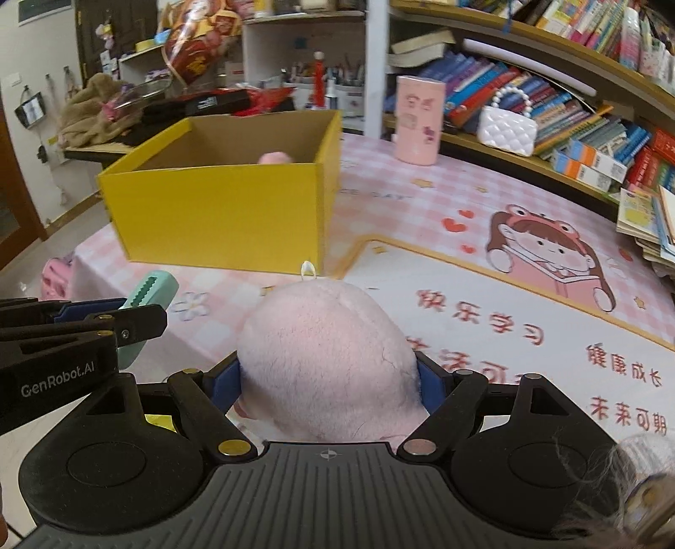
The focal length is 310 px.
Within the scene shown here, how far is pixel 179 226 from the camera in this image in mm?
296

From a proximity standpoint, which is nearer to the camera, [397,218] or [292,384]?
[292,384]

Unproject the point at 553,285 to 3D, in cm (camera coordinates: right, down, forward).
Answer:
(28.0, 0.6, 31.5)

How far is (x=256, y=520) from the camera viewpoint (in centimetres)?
3.8

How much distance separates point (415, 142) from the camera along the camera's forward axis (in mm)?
525

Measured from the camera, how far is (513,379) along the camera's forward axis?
0.229m

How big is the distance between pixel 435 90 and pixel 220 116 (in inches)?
14.34

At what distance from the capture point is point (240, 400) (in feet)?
0.394

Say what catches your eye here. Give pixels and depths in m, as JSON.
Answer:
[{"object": "tabletop", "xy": [485, 304], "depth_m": 0.294}]

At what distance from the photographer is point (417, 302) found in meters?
0.297

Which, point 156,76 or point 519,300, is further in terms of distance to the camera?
point 156,76

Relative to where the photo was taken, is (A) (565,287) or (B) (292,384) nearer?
(B) (292,384)

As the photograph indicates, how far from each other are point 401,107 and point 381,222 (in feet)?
0.873

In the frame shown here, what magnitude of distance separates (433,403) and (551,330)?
0.253 meters

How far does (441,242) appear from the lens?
0.372 meters

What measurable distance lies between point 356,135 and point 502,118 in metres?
0.336

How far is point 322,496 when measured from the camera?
44 mm

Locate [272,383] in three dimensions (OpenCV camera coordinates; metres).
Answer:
(-0.020, 0.038, 0.112)
